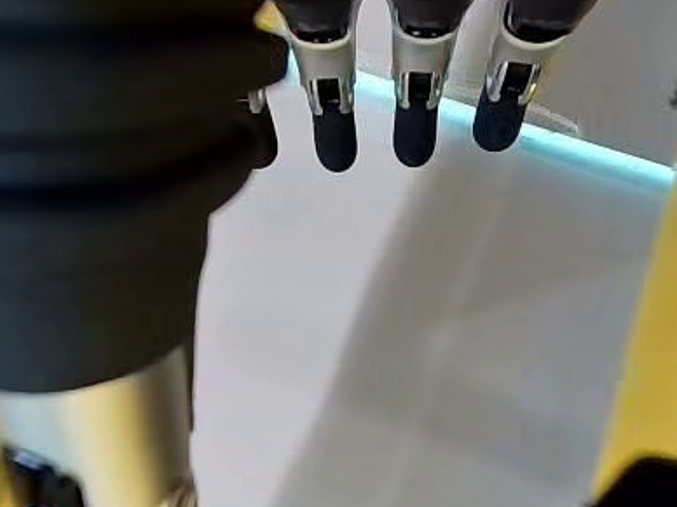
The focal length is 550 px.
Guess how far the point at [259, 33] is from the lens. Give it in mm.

Roughly 62 mm from the viewpoint.

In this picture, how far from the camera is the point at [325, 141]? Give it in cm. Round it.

Estimated at 18 cm.

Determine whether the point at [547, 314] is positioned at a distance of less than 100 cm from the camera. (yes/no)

Yes

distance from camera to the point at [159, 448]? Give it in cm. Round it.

Approximately 7 cm.

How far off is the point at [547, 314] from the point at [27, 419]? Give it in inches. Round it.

They're about 23 in apart.

